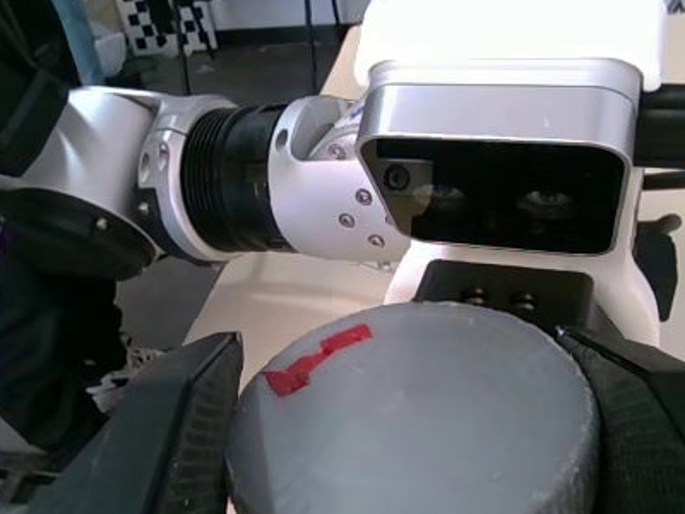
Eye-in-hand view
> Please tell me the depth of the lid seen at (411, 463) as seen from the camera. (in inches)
3.1
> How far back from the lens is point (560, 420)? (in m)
0.081
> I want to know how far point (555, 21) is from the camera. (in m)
0.109
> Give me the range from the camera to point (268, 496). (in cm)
7.8
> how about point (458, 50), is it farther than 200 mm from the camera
no
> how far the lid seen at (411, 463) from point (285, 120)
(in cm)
18.0
